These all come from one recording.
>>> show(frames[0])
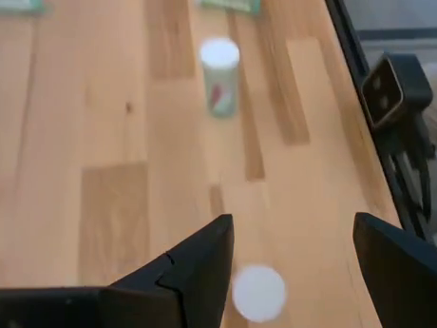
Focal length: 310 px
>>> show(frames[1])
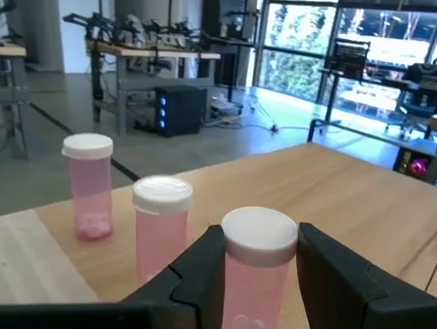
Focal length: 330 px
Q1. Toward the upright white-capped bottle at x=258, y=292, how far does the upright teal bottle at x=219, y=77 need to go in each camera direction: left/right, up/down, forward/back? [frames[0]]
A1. 2.7cm to the right, 12.2cm down and 5.6cm back

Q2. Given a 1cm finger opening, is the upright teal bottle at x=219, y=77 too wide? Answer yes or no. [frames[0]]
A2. yes

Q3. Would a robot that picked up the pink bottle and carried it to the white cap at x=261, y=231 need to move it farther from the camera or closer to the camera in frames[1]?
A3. closer

